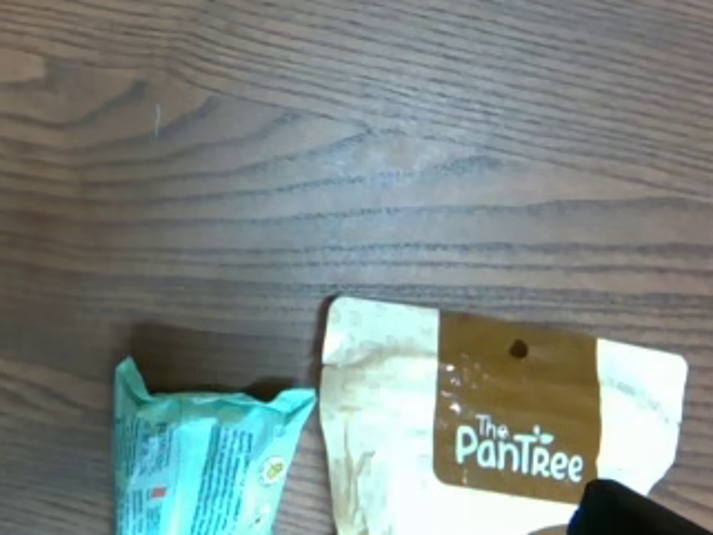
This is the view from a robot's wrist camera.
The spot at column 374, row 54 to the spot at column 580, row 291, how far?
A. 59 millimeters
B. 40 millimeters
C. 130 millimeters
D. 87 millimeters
C
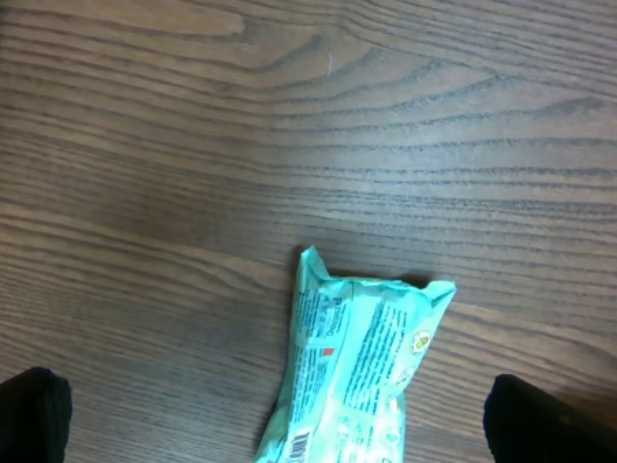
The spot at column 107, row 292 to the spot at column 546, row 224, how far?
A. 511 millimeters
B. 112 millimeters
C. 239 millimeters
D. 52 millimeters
C
